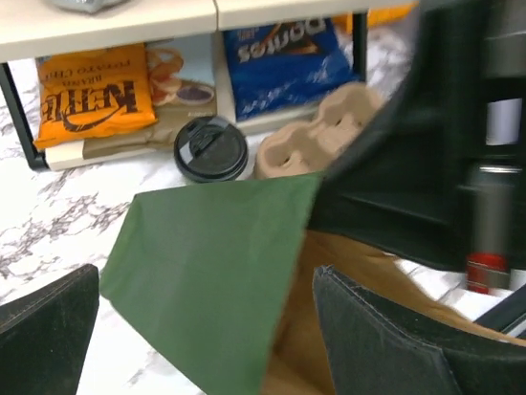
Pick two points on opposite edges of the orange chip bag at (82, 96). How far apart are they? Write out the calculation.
Real size ≈ 14.9 cm
Endpoints: (41, 103), (149, 87)
Apparent size = √((149 - 41)² + (103 - 87)²) = 109 px
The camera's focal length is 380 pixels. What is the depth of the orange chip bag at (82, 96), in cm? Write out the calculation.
Depth = focal length × real size / apparent size = 380 × 14.9 / 109 = 51.9 cm
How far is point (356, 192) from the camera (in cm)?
16.2
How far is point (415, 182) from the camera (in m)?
0.142
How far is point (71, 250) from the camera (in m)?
0.507
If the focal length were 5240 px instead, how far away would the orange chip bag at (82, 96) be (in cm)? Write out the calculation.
Depth = focal length × real size / apparent size = 5240 × 14.9 / 109 = 716.3 cm
